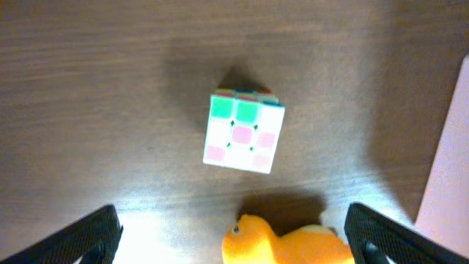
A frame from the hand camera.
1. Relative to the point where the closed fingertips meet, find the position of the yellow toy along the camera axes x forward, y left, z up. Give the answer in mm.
(141, -75, -79)
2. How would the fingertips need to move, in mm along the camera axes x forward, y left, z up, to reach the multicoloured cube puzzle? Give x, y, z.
(86, -9, 51)
